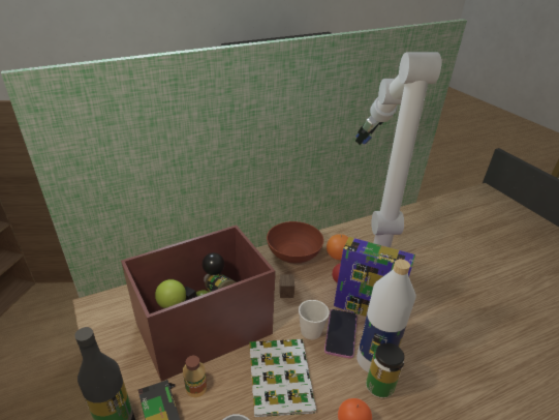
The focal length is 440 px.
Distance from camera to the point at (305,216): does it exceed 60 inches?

Yes.

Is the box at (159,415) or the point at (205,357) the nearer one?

box at (159,415)

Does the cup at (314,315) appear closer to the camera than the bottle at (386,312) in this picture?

No.

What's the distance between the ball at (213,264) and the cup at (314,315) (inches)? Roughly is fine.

12

